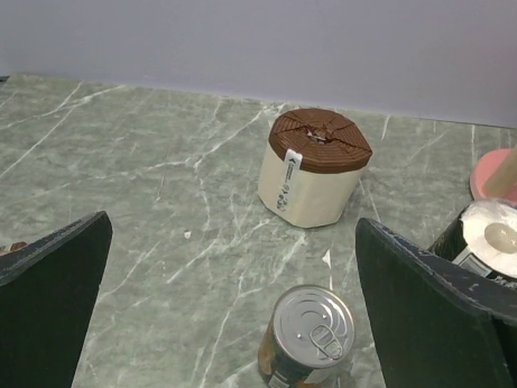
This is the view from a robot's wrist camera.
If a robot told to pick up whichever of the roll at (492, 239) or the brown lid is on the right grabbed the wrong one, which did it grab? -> the brown lid
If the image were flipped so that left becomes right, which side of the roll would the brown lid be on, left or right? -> right
